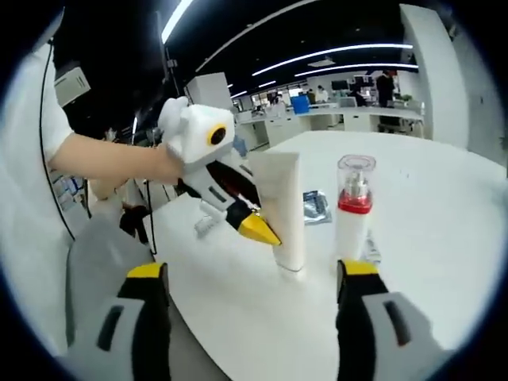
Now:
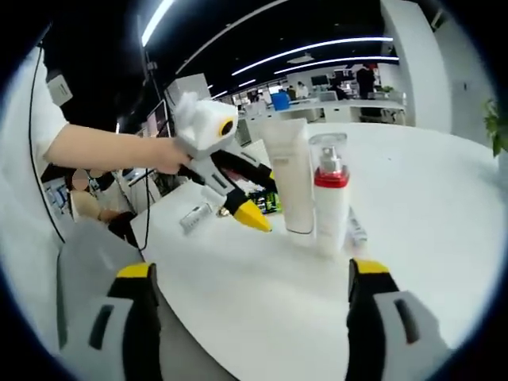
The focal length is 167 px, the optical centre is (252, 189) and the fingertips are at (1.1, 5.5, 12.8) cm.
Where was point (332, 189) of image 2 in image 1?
[355, 214]
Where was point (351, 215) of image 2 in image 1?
[368, 237]
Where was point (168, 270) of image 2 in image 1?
[179, 273]
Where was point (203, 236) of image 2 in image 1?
[216, 242]
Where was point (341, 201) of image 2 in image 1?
[362, 226]
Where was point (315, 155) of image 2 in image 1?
[342, 179]
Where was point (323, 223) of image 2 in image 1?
[342, 245]
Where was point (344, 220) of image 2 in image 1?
[362, 243]
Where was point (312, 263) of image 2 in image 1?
[325, 279]
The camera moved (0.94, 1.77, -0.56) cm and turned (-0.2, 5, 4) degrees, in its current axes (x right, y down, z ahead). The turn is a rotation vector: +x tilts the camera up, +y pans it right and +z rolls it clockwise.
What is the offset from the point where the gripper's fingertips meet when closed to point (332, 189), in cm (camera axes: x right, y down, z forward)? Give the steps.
Match in image 1: (355, 214)
Lens distortion: too large to triangulate
Estimated depth ≈ 15.4 cm
Right of the camera ≈ 8.0 cm
Down from the camera ≈ 0.0 cm
From the fingertips = (right, down, depth) − fingertips = (8.0, 0.0, 15.4) − (1.1, 5.5, 12.8) = (6.9, -5.5, 2.6) cm
Between the fingers? no
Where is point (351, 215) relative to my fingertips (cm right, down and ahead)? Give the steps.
Match in image 1: (368, 237)
Lens distortion: too large to triangulate
Estimated depth ≈ 22.4 cm
Right of the camera ≈ 15.3 cm
Down from the camera ≈ 4.0 cm
From the fingertips = (right, down, depth) − fingertips = (15.3, 4.0, 22.4) − (1.1, 5.5, 12.8) = (14.2, -1.5, 9.6) cm
Between the fingers? no
